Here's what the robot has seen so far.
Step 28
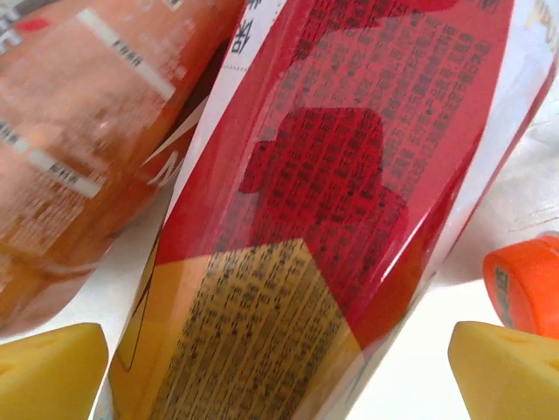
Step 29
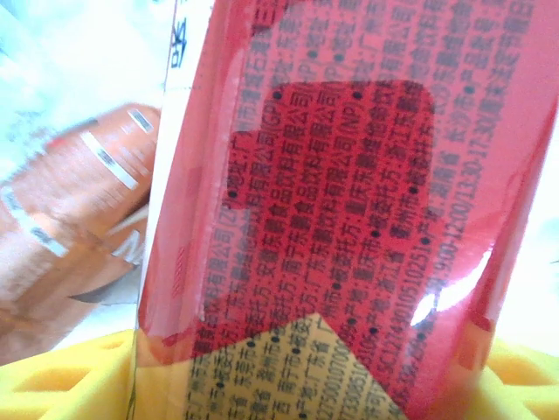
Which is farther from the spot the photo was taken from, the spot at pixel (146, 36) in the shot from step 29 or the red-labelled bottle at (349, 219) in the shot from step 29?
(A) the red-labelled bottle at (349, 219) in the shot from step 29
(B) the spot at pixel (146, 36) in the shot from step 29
B
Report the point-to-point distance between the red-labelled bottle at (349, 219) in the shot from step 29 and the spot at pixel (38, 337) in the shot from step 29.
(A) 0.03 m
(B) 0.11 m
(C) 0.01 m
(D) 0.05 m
B
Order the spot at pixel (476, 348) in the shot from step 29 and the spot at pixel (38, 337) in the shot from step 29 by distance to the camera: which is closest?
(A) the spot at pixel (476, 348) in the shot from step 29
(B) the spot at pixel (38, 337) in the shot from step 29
A
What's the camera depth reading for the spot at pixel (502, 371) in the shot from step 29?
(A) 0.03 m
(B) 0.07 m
B
